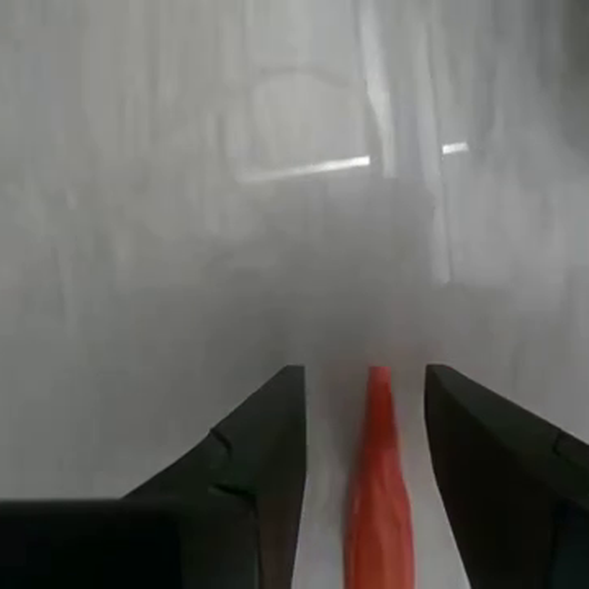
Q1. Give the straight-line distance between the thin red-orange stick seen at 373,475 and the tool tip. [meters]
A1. 0.021 m.

